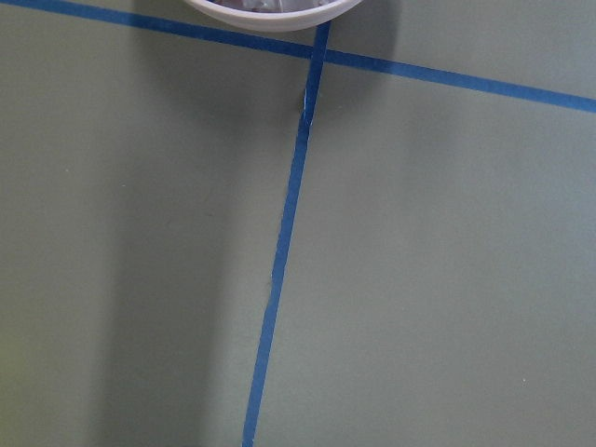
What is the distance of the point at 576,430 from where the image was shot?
357mm

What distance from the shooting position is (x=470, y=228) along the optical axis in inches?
13.64

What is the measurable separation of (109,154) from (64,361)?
17.4 centimetres

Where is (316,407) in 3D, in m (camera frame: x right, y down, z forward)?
(0.014, 0.153, 0.355)

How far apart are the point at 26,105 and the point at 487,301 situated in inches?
15.72

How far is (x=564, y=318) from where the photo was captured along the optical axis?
352mm

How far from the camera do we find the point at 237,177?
0.34 metres

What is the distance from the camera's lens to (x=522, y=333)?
1.156 feet

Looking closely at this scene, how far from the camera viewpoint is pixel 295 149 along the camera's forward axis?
34.1cm

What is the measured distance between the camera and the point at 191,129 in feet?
1.11

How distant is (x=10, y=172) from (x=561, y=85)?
441 millimetres

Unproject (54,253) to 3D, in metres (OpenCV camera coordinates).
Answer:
(-0.196, 0.025, 0.345)

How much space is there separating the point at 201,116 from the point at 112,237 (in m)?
0.12

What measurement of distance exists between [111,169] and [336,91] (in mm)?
188

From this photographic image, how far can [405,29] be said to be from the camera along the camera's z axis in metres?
0.34

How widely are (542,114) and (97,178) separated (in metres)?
0.36

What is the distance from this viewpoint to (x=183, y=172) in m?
0.34

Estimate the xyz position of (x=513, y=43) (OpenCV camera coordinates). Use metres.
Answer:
(0.168, -0.140, 0.337)
